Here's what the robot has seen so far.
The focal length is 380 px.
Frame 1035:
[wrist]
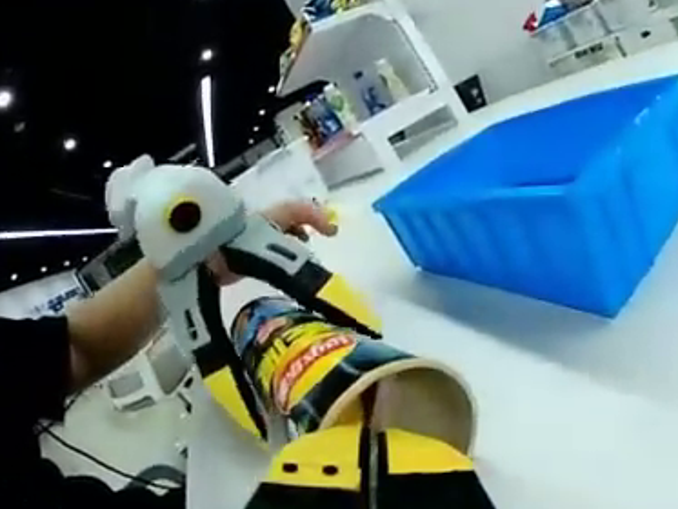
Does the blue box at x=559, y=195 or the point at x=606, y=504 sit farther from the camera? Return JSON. {"value": "blue box at x=559, y=195"}
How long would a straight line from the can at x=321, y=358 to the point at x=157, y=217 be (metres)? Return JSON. {"value_m": 0.15}
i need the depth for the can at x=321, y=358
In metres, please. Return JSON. {"value_m": 0.14}
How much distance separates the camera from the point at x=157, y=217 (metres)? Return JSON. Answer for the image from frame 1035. {"value_m": 0.22}
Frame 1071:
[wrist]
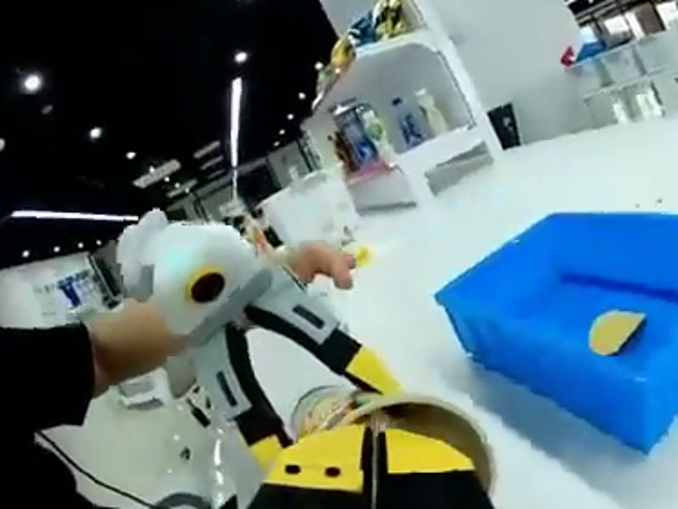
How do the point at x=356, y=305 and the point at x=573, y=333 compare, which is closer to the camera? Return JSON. {"value": "point at x=573, y=333"}
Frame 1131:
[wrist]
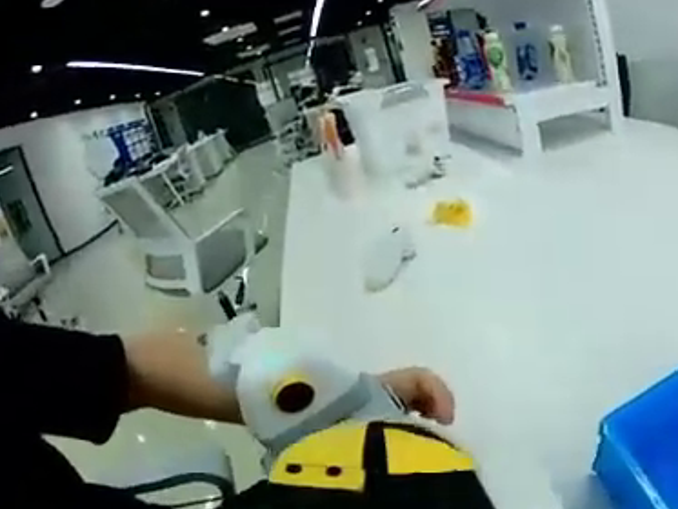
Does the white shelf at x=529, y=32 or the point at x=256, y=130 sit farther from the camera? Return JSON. {"value": "point at x=256, y=130"}
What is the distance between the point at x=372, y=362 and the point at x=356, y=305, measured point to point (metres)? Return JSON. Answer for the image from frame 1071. {"value_m": 0.40}
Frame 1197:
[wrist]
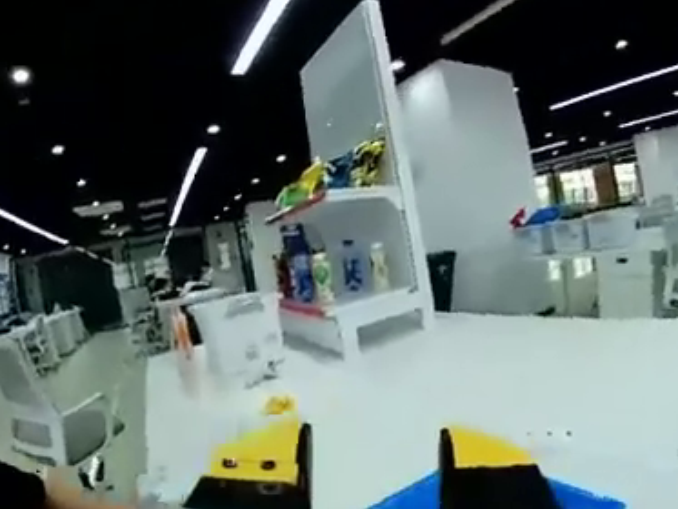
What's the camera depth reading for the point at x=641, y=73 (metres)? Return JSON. {"value_m": 3.32}
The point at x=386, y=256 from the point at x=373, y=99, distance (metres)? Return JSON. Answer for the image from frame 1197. {"value_m": 0.62}
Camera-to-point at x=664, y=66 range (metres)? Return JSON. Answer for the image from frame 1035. {"value_m": 0.44}
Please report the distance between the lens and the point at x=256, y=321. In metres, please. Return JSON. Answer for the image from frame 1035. {"value_m": 0.23}
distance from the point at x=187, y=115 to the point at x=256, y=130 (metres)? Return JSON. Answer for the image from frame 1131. {"value_m": 1.32}
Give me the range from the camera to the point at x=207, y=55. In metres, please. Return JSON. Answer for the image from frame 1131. {"value_m": 5.76}
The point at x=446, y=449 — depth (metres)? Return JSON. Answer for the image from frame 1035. {"value_m": 0.09}
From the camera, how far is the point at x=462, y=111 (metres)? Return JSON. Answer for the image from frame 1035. {"value_m": 1.22}
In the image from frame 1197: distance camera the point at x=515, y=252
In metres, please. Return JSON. {"value_m": 2.83}
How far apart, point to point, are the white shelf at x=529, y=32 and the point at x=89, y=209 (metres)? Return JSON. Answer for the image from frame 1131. {"value_m": 6.79}
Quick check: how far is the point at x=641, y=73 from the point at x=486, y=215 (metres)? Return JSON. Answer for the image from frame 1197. {"value_m": 3.26}
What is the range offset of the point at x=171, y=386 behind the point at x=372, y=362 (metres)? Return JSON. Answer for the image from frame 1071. {"value_m": 1.18}
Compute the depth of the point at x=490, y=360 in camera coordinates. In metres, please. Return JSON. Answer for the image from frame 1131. {"value_m": 0.38}
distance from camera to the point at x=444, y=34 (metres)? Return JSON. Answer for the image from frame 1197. {"value_m": 2.89}
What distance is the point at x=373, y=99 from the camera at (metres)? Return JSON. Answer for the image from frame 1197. {"value_m": 1.39}
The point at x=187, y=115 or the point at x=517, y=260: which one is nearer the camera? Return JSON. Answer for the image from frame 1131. {"value": "point at x=517, y=260"}
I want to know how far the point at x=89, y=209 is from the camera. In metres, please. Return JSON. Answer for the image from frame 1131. {"value_m": 5.61}
